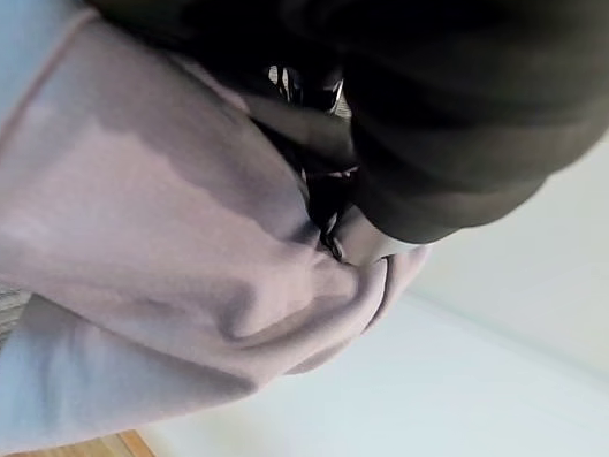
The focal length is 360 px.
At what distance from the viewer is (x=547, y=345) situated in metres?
0.993

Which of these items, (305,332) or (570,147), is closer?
(570,147)

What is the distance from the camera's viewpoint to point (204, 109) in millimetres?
82

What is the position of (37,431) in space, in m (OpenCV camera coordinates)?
(-0.064, 0.049, 0.083)

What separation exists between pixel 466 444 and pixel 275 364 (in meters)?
0.806

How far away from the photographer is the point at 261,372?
0.090 metres

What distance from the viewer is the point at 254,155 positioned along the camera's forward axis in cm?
8.7

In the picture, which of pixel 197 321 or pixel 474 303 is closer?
pixel 197 321

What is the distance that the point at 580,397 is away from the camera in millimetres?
870

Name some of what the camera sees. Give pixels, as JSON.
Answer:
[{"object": "soft cloth", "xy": [159, 282]}]

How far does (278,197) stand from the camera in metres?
0.090

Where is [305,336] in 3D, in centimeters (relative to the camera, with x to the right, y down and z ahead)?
(0.0, 3.0, 9.6)

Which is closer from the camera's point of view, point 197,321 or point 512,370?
point 197,321

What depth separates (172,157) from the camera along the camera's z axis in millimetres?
78

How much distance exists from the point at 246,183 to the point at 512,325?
1190mm

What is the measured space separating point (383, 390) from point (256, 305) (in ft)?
2.688

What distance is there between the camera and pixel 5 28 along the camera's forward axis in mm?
66
